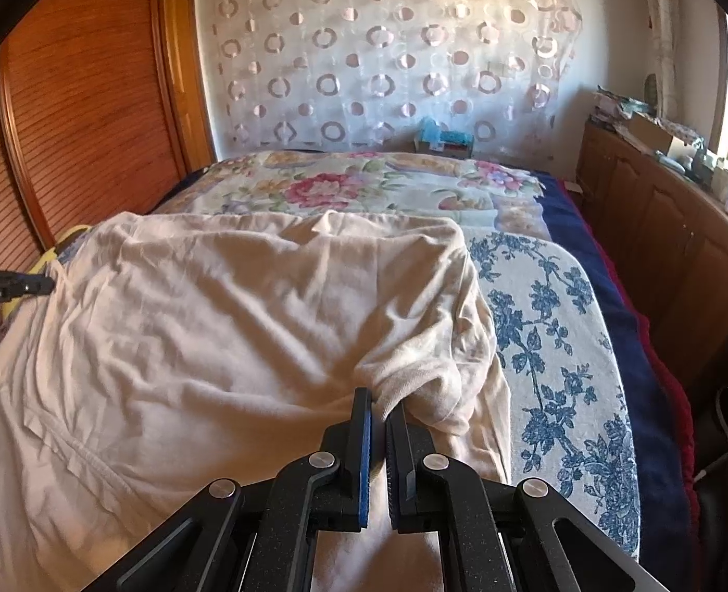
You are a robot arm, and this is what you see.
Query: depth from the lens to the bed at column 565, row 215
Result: 87.9 centimeters
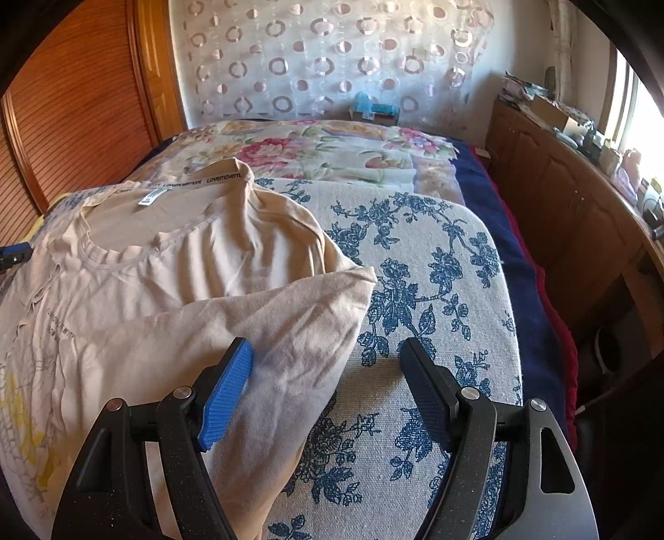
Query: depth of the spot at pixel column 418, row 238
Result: 17.4 centimeters
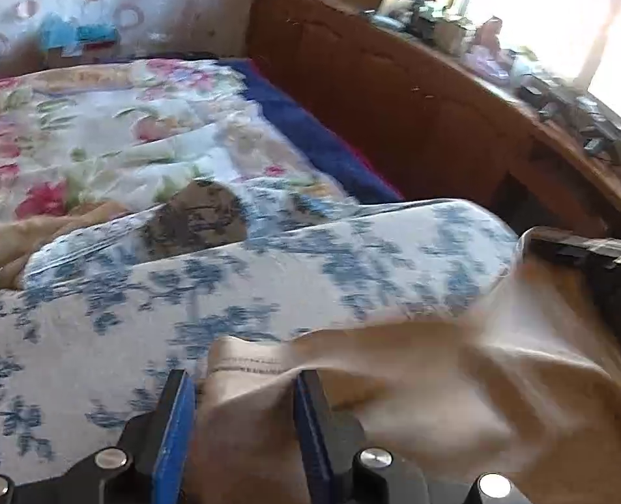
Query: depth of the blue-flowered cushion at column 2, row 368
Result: 12.5 centimeters
